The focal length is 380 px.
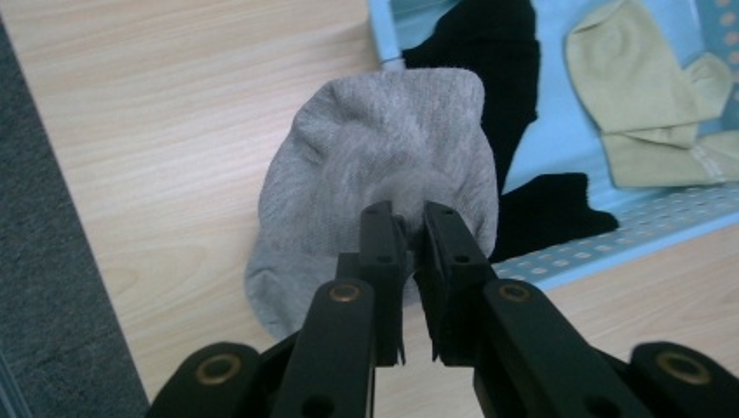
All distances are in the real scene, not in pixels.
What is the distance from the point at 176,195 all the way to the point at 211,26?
0.392 feet

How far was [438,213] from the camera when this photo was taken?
101mm

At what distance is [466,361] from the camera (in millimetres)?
82

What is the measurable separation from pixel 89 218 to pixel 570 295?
36.5cm

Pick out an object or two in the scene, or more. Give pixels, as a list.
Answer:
- grey sock (384, 166)

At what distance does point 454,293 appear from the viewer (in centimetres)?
7.8

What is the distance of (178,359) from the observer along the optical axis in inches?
10.61

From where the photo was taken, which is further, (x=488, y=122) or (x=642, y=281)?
(x=642, y=281)

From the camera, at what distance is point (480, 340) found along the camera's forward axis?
7.6cm

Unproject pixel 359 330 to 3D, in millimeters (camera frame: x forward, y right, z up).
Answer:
(61, -2, -20)

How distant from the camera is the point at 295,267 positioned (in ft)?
0.876

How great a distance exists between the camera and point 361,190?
0.132m

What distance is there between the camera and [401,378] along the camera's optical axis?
292mm

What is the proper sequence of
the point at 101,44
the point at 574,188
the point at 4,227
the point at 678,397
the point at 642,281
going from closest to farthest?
the point at 678,397, the point at 101,44, the point at 574,188, the point at 642,281, the point at 4,227

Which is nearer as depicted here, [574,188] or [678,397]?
[678,397]

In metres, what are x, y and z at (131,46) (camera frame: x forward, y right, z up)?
(0.253, -0.161, 0.110)

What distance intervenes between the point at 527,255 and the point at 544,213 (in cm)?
4.4

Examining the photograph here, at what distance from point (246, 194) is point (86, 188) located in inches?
4.15
